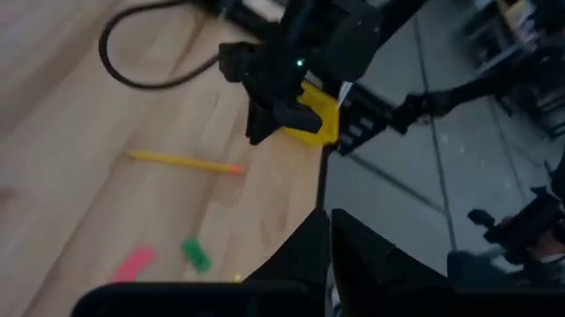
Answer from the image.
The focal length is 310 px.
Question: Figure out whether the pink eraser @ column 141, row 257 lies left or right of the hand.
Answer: Left.

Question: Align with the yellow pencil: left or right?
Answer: Left.

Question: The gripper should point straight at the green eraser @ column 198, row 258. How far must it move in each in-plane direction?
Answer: Left: 6.2 inches and down: 7.9 inches.

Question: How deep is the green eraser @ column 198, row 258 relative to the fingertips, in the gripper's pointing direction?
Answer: 10.2 inches.

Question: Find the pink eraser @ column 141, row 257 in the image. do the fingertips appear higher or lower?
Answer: Higher.

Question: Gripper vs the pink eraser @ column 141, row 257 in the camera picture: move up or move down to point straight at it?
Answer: Down.

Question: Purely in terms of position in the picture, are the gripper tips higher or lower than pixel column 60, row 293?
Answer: Higher.

